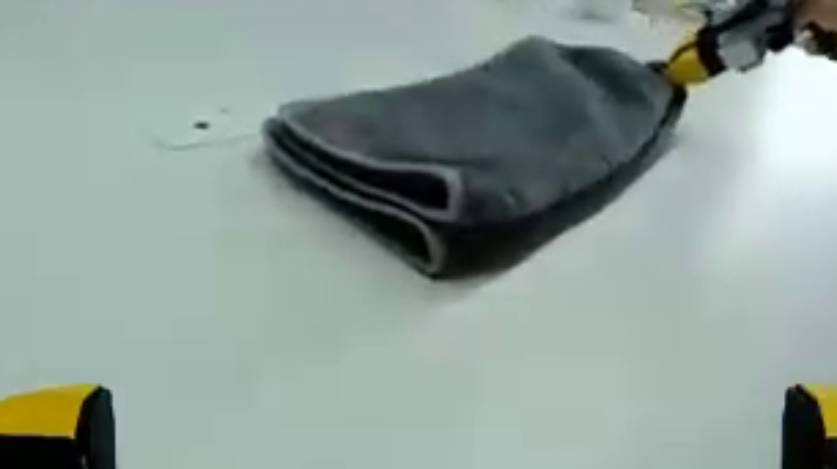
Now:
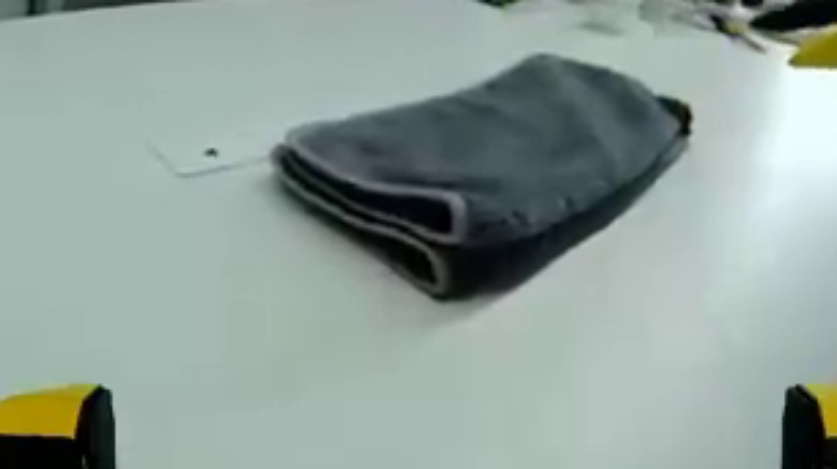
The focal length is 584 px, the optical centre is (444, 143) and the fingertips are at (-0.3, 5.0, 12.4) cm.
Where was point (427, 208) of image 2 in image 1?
[422, 184]
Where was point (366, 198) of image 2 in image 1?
[360, 174]
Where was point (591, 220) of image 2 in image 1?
[586, 203]
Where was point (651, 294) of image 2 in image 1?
[646, 280]
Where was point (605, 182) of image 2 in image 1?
[600, 163]
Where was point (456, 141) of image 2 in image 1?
[452, 120]
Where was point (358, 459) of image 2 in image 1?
[350, 441]
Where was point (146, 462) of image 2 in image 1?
[142, 436]
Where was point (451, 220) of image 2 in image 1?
[447, 197]
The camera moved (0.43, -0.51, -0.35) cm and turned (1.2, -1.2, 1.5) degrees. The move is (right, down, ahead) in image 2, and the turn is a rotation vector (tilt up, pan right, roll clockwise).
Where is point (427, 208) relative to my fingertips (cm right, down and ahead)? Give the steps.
Match in image 1: (422, 184)
Lens distortion: small
Corrected for the turn = (422, 184) rotated by (-1.2, 1.2, -1.5) degrees = (435, 197)
Shift in y = 197 - 208 = -11 px
Pixels from centre = 197 - 143 = 54 px
Depth = (focal length · move down - pixels from centre · move ahead) / shift = (584 · (-0.51) - 54 · (-0.35)) / (-11) = (-297.84 - (-18.9)) / (-11) = -278.94 / (-11) = 25.4 cm
Right of the camera = (x - centre x) · depth / focal length = (427 - 444) · 25.4 / 584 = -0.7 cm
Down from the camera = (y - centre y) · depth / focal length = (208 - 143) · 25.4 / 584 = 2.8 cm
From the fingertips = (right, down, depth) - fingertips = (-0.7, 2.8, 25.4) - (-0.3, 5.0, 12.4) = (-0.4, -2.2, 13.0) cm
Would the fingertips close on that exact spot? no
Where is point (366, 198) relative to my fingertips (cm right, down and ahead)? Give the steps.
Match in image 1: (360, 174)
Lens distortion: small
Corrected for the turn = (360, 174) rotated by (-1.2, 1.2, -1.5) degrees = (373, 188)
Shift in y = 188 - 198 = -10 px
Pixels from centre = 188 - 143 = 45 px
Depth = (focal length · move down - pixels from centre · move ahead) / shift = (584 · (-0.51) - 45 · (-0.35)) / (-10) = (-297.84 - (-15.75)) / (-10) = -282.09 / (-10) = 28.2 cm
Right of the camera = (x - centre x) · depth / focal length = (366 - 444) · 28.2 / 584 = -3.8 cm
Down from the camera = (y - centre y) · depth / focal length = (198 - 143) · 28.2 / 584 = 2.7 cm
From the fingertips = (right, down, depth) - fingertips = (-3.8, 2.7, 28.2) - (-0.3, 5.0, 12.4) = (-3.5, -2.3, 15.8) cm
Would the fingertips close on that exact spot? no
